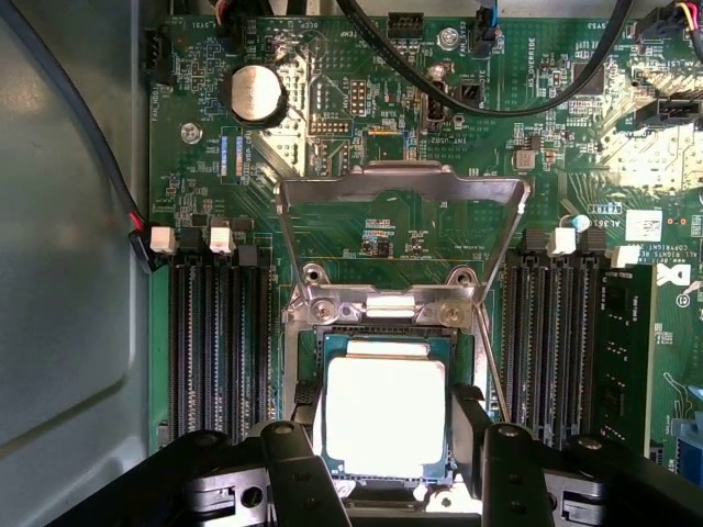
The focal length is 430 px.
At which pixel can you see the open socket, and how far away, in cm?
(385,332), 15.7 cm

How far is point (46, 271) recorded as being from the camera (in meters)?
0.114

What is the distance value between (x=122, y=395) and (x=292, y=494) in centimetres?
10.5

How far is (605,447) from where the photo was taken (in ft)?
0.305

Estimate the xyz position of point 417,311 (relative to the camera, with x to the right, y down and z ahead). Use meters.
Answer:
(0.024, 0.015, 0.156)

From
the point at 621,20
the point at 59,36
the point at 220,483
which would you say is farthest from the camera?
the point at 621,20

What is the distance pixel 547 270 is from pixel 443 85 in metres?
0.075

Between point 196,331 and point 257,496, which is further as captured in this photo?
point 196,331

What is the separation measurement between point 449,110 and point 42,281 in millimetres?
140

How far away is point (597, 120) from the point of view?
15.7 cm

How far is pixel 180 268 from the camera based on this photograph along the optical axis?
0.158 m

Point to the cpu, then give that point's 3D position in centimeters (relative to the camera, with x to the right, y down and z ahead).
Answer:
[387, 418], at (1.3, 5.4, 15.4)

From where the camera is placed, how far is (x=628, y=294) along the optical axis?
0.138 metres

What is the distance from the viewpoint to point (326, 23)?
0.158 m

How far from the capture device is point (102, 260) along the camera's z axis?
13.8 cm

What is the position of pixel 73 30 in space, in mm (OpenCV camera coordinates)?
(-78, -67, 121)

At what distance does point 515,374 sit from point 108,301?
145 millimetres

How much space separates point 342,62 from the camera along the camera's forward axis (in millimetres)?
159
